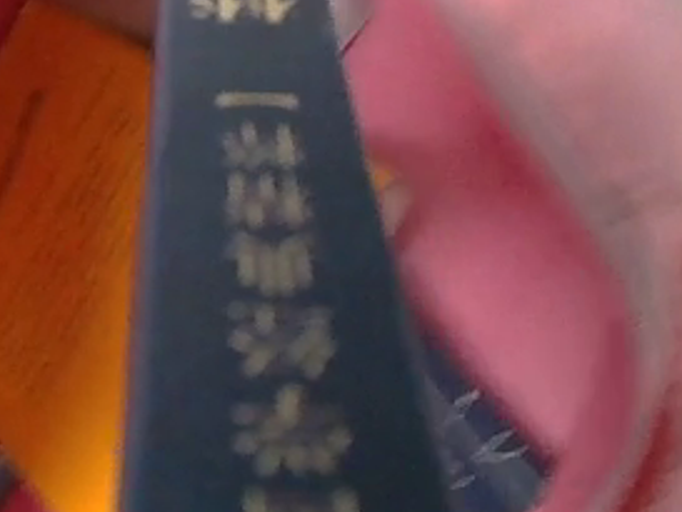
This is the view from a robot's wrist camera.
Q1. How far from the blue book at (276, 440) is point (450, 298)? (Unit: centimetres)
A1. 21

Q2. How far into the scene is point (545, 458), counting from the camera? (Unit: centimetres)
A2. 24

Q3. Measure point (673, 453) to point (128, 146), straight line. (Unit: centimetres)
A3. 18

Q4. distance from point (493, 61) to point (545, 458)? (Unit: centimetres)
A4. 10

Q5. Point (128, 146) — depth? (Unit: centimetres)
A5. 31

